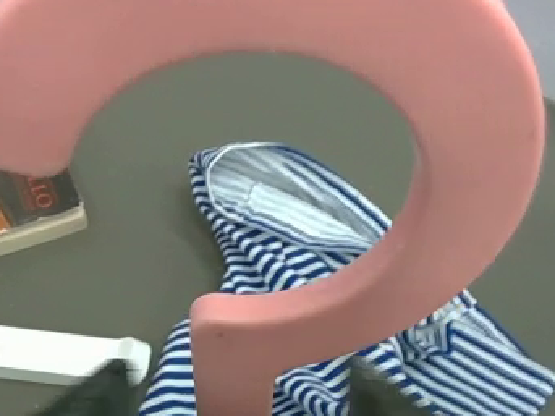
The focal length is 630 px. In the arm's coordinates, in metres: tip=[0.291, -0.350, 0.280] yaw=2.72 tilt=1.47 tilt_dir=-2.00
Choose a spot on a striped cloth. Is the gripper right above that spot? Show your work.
Striped cloth: pixel (290, 222)
Spot straight below the gripper: (235, 373)
Gap right in the image ≈ 0.048 m
Gap up in the image ≈ 0.233 m
Image right, in the arm's axes = (cos(yaw), sin(yaw)) = (cos(2.72), sin(2.72)) = (-0.912, 0.409)
Image up, in the arm's axes = (-sin(yaw), cos(yaw)) = (-0.409, -0.912)
Move = gap right × image right + gap up × image up = 0.048 × (-0.912, 0.409) + 0.233 × (-0.409, -0.912) = (-0.139, -0.193) m
Goal = tip + move = (0.291, -0.350) + (-0.139, -0.193) = (0.152, -0.543) m
Distance to move = √((-0.139)² + (-0.193)²) = 0.238 m
Lined up (within 0.02 m)? 0.238 ≥ 0.02, so no
